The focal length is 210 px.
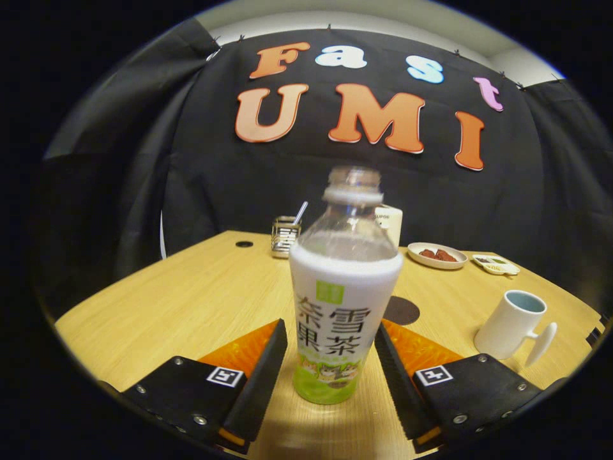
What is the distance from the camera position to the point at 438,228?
0.68m

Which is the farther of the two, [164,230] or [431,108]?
[164,230]

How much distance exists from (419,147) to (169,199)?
1025mm

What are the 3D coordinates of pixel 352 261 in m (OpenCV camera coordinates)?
(0.020, 0.016, 0.087)

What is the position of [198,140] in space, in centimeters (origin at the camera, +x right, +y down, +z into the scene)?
(-47.7, -44.1, 73.6)

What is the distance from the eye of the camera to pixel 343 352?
10.0 cm

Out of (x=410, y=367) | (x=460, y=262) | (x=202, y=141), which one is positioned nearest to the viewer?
(x=410, y=367)

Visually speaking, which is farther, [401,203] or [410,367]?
[401,203]

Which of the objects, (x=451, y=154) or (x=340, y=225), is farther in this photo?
(x=451, y=154)

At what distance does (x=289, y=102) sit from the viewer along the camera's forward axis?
663 mm

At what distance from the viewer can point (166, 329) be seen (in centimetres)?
20.6

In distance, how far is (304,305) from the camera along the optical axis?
0.10 meters

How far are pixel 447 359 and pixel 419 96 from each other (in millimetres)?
943

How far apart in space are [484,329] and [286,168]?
745mm

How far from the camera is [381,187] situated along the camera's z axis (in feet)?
2.22

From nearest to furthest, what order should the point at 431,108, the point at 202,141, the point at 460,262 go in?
the point at 460,262 → the point at 431,108 → the point at 202,141

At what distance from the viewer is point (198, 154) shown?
0.75 m

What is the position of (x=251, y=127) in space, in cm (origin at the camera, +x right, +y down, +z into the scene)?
(-22.6, -45.4, 70.4)

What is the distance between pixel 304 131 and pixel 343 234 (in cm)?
71.2

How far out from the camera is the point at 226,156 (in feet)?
2.43

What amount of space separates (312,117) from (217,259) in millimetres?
625

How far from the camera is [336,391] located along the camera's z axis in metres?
0.11

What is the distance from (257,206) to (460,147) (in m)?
0.84
